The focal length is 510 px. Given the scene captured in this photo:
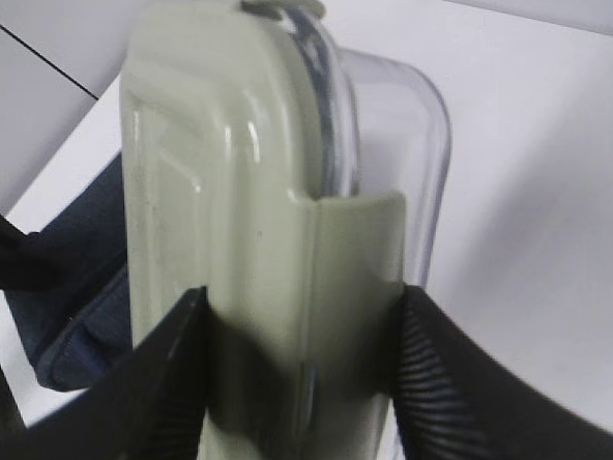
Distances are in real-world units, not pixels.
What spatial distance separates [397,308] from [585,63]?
0.416 metres

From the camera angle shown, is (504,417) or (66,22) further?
(66,22)

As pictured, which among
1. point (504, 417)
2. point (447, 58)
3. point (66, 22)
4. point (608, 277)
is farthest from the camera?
point (66, 22)

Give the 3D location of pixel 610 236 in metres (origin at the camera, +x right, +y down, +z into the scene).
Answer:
(0.213, 0.005, 0.359)

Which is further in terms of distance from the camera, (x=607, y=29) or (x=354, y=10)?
(x=354, y=10)

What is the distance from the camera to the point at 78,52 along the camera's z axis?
0.720m

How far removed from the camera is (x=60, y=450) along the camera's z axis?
0.062m

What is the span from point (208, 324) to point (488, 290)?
12.70 inches

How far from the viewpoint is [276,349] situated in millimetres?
102

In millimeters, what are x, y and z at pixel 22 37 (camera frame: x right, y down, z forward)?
(-375, -254, 668)

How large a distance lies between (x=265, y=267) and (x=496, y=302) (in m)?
0.320

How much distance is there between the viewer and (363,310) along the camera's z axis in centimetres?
10.2

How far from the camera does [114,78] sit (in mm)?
769

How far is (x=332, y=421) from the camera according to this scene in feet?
0.357

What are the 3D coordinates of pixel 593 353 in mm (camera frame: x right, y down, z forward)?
(186, 80, 335)

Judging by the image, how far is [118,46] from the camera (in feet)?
2.459

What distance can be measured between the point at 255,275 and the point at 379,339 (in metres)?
0.029

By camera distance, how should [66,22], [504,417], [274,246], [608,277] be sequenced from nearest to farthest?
[504,417], [274,246], [608,277], [66,22]

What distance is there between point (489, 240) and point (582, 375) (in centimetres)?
11.4

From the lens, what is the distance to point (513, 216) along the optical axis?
401 millimetres

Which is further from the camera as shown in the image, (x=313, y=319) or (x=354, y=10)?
(x=354, y=10)

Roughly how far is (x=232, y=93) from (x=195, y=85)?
0.014 m

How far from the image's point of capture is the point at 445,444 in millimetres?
78
